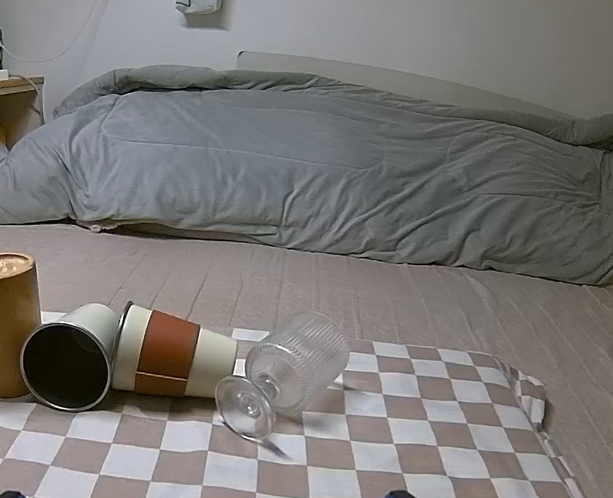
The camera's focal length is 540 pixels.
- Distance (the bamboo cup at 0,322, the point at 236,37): 122.7 cm
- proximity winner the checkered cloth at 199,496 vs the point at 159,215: The checkered cloth at 199,496
